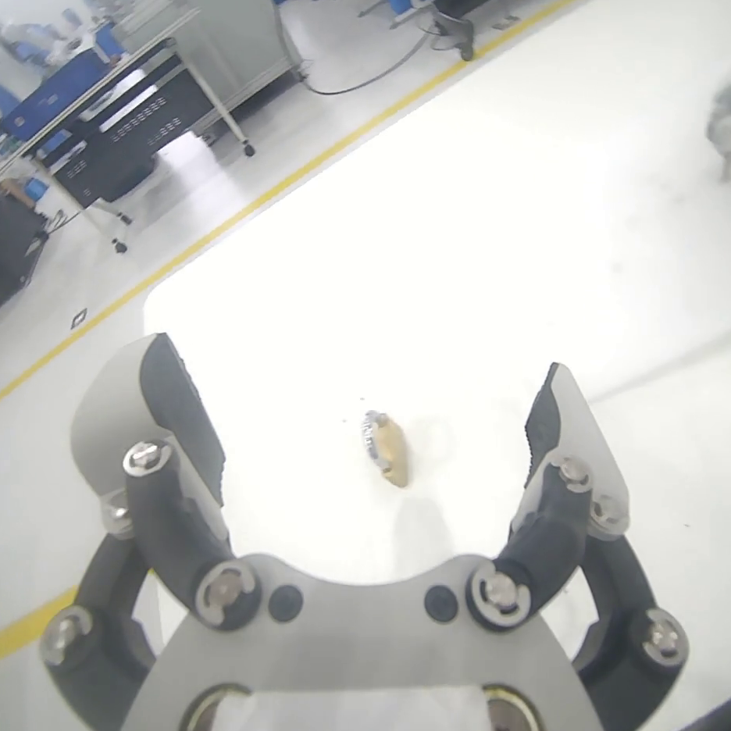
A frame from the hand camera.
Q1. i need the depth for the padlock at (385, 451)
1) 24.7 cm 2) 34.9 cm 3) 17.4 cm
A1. 1)

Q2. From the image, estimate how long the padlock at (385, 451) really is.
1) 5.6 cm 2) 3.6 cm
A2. 1)

